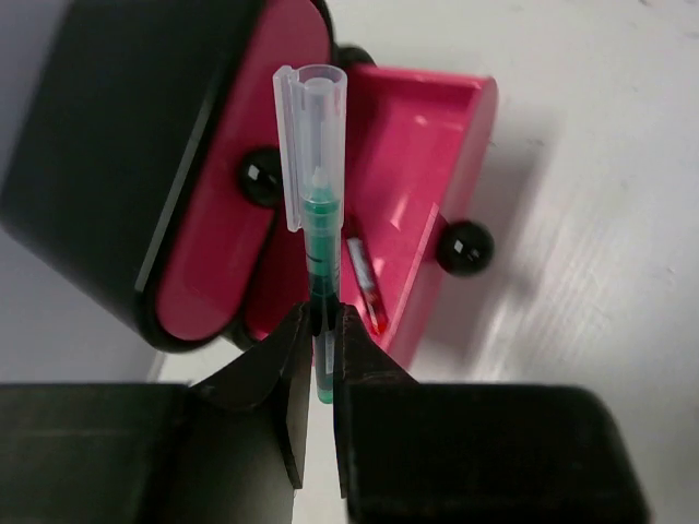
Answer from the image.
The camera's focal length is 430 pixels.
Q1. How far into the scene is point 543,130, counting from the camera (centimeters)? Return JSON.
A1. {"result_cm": 29}

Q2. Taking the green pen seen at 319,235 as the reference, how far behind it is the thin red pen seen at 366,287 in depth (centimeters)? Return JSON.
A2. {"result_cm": 13}

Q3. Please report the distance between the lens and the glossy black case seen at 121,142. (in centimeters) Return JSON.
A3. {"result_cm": 22}

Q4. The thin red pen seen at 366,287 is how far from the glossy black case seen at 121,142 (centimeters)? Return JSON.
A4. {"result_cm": 15}

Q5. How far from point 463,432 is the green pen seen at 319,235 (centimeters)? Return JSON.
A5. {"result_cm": 10}

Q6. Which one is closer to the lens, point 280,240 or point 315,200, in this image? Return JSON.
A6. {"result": "point 315,200"}

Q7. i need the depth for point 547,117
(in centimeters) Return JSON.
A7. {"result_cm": 29}

